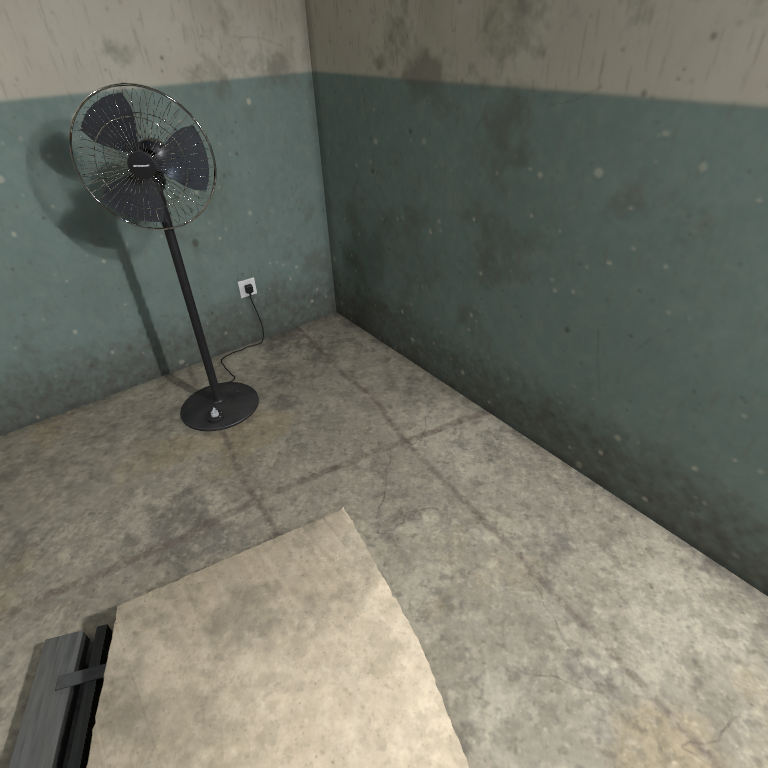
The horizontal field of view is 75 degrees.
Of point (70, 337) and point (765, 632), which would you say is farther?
point (70, 337)

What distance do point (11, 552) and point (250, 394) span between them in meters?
0.974

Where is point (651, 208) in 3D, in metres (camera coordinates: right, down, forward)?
(0.658, -0.432, 1.225)

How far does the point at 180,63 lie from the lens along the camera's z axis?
6.012 feet

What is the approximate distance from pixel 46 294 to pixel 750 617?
8.300 ft

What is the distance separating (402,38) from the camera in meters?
1.656

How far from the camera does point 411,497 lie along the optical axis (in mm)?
1698

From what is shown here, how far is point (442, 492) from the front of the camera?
171.1cm

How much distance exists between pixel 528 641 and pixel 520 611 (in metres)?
0.081

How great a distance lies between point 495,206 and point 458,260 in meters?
0.276

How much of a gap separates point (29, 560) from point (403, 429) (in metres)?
1.308

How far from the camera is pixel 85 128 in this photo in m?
1.471

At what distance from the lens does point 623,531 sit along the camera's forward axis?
1.557 meters

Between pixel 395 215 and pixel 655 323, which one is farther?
pixel 395 215

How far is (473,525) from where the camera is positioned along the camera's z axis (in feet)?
5.234

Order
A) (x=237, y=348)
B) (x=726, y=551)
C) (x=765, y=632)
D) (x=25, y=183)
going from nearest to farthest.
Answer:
(x=765, y=632), (x=726, y=551), (x=25, y=183), (x=237, y=348)

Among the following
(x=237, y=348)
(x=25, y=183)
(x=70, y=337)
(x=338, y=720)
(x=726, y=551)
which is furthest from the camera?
(x=237, y=348)

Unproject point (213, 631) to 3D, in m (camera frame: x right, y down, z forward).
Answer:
(-0.408, 0.592, 1.191)

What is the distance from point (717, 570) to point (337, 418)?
53.74 inches

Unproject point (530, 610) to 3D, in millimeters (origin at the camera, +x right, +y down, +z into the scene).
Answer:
(400, 619, 1361)

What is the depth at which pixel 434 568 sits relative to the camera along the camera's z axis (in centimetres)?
147.5

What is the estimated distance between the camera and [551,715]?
1.156m
